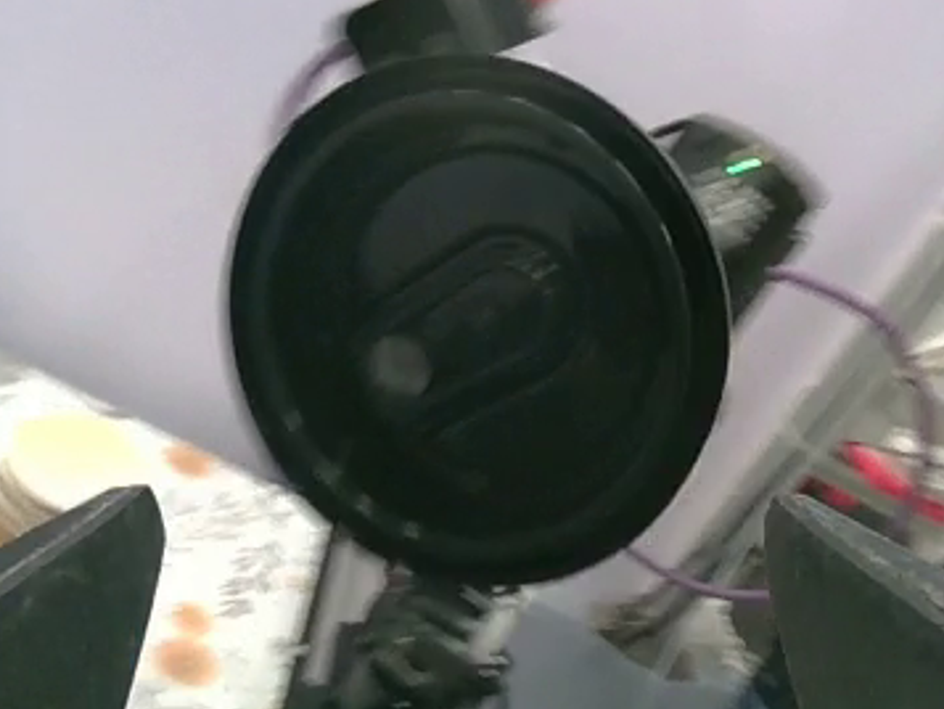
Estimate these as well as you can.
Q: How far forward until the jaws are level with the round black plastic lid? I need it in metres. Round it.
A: 0.04 m
